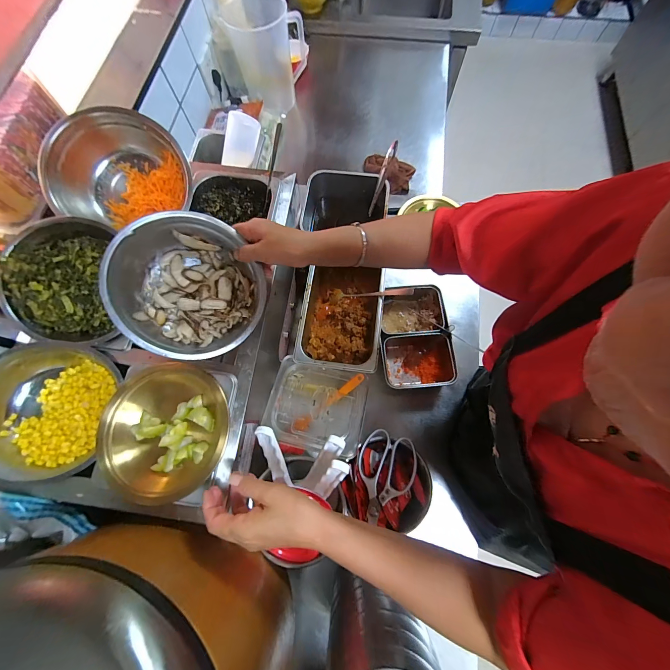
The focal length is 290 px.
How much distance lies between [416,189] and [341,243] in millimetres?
567

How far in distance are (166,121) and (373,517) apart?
1018 mm

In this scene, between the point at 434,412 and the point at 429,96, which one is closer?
the point at 434,412

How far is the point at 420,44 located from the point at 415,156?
0.534 meters

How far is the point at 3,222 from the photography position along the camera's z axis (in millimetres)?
504

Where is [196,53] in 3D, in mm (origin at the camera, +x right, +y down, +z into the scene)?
(-371, -751, 780)

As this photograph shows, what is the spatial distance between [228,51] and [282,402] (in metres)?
0.994

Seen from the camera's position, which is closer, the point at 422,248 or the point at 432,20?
the point at 422,248

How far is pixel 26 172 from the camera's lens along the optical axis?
49.8 cm

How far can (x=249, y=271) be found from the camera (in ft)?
1.395

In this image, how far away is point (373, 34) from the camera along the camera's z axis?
101.9 cm

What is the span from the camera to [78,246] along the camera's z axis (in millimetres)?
435

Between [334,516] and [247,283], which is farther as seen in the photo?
[247,283]

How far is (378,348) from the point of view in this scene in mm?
568

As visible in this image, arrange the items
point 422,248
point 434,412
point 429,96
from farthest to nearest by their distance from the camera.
point 429,96 > point 434,412 > point 422,248

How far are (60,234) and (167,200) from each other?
164 mm

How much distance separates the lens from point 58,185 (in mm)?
441

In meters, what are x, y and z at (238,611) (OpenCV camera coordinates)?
(-0.120, 0.345, 0.364)

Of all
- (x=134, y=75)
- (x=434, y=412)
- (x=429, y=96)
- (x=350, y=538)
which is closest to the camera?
(x=350, y=538)

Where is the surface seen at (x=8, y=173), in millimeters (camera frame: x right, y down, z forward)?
(-530, -262, 475)

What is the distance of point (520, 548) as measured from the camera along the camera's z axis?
0.429 metres

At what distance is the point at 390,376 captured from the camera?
0.637 m

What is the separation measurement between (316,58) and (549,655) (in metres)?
1.495
